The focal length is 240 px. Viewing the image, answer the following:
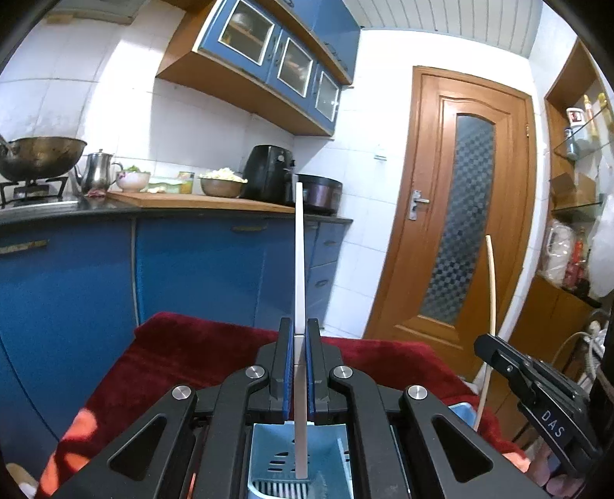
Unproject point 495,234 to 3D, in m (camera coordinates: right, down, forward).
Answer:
(1.071, -0.105, 1.045)

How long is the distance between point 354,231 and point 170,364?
1323 mm

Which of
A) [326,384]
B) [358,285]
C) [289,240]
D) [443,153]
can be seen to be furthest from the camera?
[358,285]

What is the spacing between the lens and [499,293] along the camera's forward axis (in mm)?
1035

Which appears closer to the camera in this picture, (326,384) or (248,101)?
(326,384)

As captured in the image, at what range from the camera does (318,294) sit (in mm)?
1371

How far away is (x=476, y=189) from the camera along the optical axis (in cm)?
108.3

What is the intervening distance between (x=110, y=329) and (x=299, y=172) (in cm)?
147.5

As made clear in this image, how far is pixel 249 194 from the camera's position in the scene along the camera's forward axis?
1065 millimetres

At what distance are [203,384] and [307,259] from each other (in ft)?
2.975

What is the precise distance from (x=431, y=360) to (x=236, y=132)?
4.295 ft

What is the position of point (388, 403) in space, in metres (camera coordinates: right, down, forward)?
(0.027, 0.049, 0.062)

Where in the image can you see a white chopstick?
[299,269]

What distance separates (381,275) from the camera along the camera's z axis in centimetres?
139.6

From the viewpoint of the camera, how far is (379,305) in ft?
4.647

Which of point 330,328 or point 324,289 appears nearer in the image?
point 324,289

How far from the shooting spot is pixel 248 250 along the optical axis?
29.48 inches

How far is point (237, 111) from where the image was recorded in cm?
110.0
